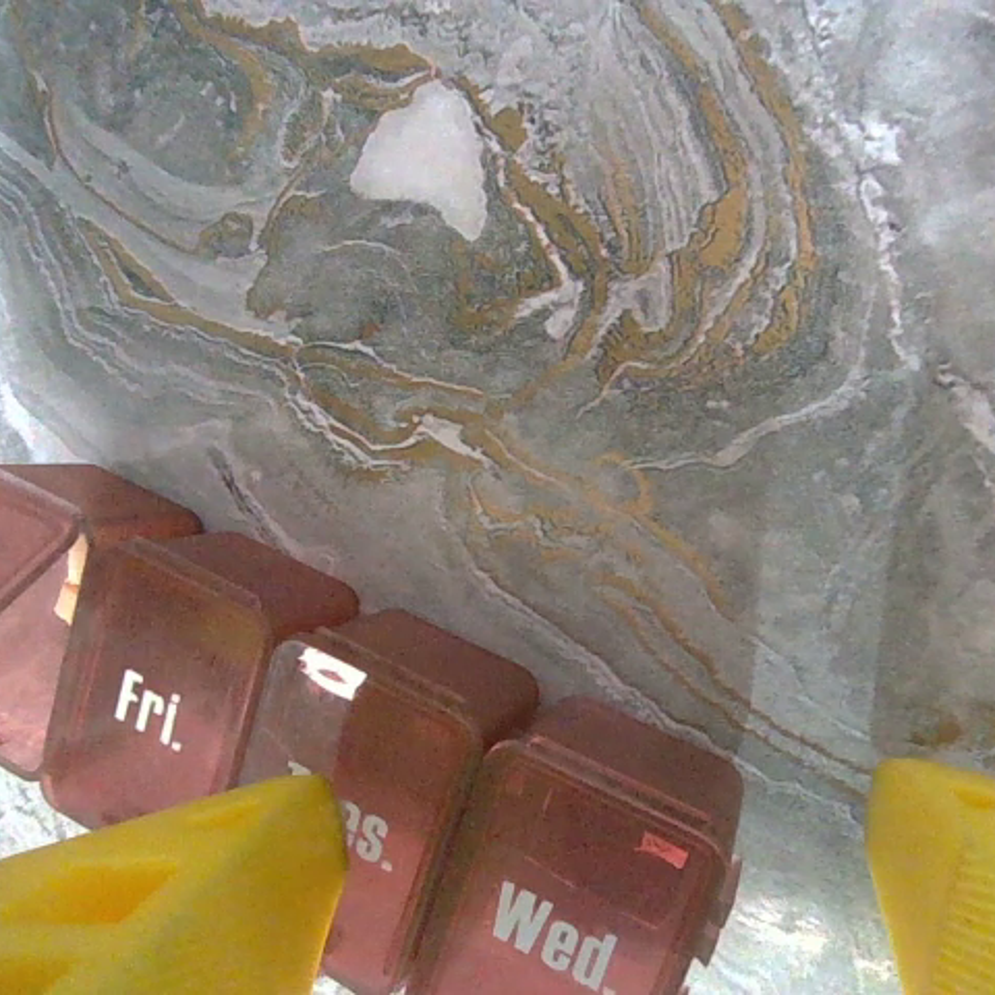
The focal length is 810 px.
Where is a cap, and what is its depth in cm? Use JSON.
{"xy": [183, 620], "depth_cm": 9.9}
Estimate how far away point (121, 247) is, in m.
0.124
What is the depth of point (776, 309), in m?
0.097
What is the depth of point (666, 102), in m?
0.099
